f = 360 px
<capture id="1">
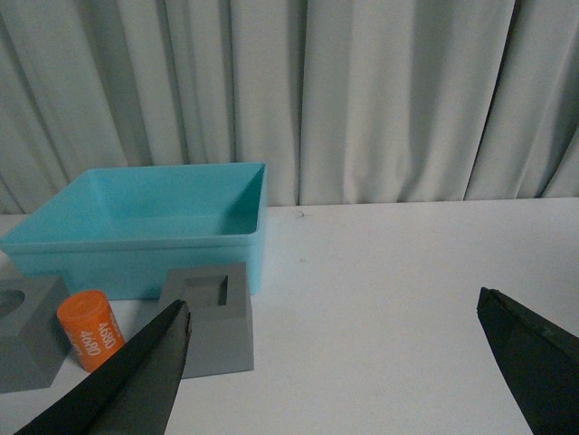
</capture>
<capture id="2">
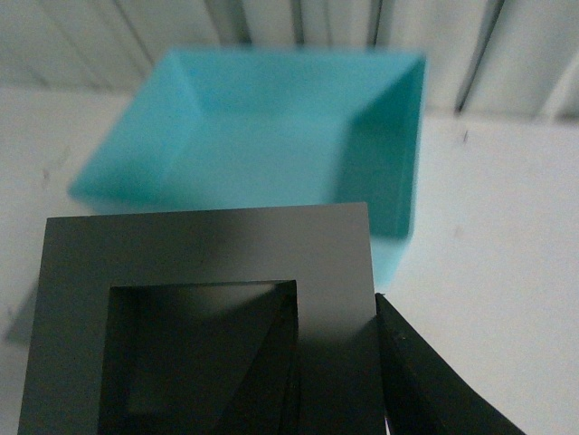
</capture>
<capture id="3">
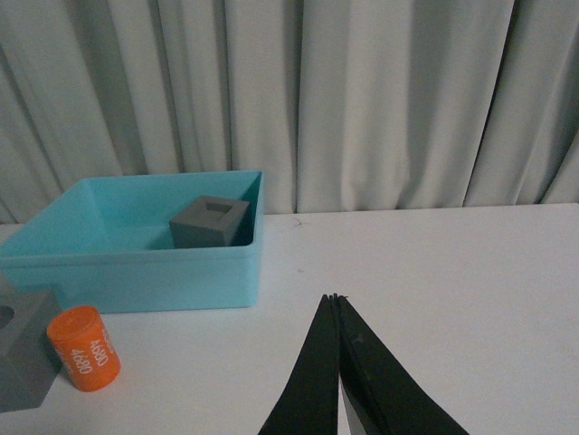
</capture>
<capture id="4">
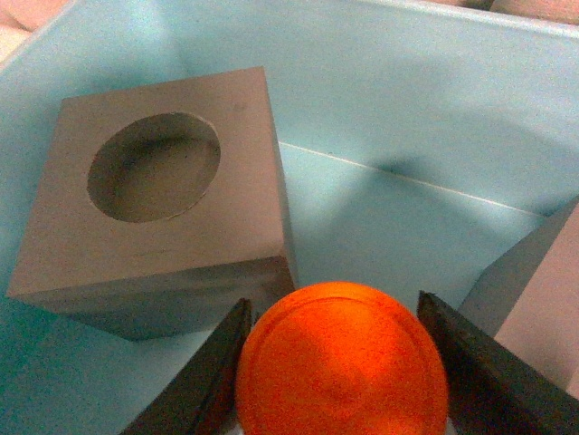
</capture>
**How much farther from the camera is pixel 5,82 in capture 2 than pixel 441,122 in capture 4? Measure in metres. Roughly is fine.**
0.46 meters

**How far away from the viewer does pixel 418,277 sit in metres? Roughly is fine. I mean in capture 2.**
Approx. 0.36 meters

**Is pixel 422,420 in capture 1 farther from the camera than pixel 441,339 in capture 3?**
No

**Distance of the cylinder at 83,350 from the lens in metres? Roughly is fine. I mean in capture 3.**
Approx. 0.35 meters

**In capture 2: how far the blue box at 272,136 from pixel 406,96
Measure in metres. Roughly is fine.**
Approx. 0.18 meters

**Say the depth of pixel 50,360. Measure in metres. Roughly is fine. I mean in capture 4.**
Approx. 0.19 meters

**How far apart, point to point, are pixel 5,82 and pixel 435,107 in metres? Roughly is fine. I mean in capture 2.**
Approx. 0.74 meters

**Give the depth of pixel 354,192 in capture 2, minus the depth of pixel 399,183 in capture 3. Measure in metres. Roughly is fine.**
-0.27 meters

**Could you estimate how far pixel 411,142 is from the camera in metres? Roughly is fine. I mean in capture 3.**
Approx. 0.64 meters

